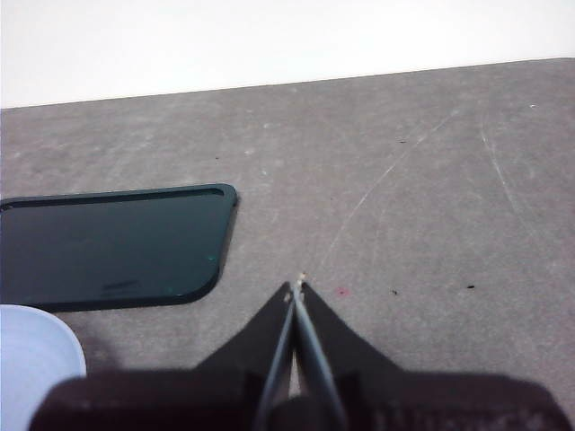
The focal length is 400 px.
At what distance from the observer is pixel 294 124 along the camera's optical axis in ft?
1.88

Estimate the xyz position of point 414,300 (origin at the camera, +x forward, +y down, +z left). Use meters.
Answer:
(0.281, 0.060, -0.083)

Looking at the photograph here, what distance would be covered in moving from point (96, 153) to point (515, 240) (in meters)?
0.51

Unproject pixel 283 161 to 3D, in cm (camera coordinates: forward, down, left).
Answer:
(47.7, -6.3, 1.3)

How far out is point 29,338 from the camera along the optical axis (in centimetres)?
27.2

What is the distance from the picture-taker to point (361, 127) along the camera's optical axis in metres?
0.54

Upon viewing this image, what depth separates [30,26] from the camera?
0.69 m

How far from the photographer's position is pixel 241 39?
69.9 cm

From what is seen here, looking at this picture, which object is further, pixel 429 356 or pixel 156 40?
pixel 156 40

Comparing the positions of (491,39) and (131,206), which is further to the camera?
(491,39)

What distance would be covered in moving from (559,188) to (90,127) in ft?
2.06

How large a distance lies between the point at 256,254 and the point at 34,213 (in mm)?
247

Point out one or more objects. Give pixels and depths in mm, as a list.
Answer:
- dark tray (108, 245): 357 mm

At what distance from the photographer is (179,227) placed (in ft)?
1.22

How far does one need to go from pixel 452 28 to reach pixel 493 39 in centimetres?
7.5

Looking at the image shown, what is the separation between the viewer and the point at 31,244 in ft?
1.21

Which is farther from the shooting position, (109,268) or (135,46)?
(135,46)

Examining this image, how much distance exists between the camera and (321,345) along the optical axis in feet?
0.29
